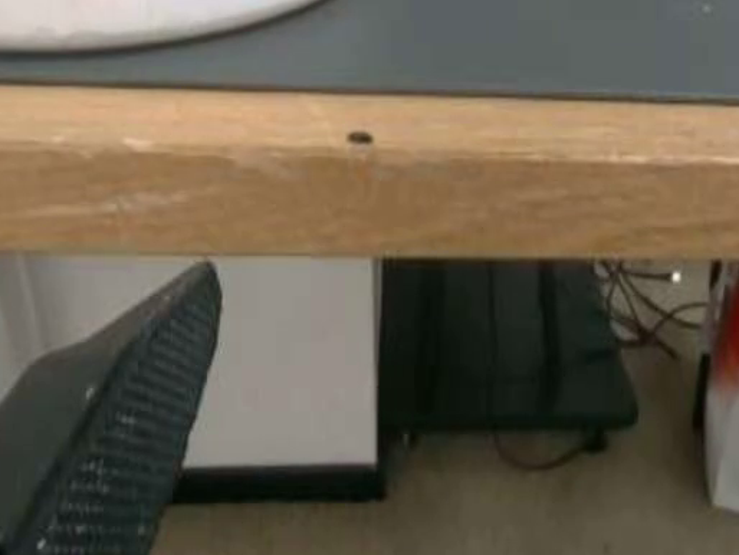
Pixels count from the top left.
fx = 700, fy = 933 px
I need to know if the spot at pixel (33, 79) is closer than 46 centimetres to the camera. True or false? True.
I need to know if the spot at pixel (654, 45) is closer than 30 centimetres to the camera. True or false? True.
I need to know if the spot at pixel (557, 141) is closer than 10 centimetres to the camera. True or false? False.
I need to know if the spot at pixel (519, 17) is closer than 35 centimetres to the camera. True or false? True.
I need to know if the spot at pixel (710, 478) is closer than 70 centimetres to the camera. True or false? False.
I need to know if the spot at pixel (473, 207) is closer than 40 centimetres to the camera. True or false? True.
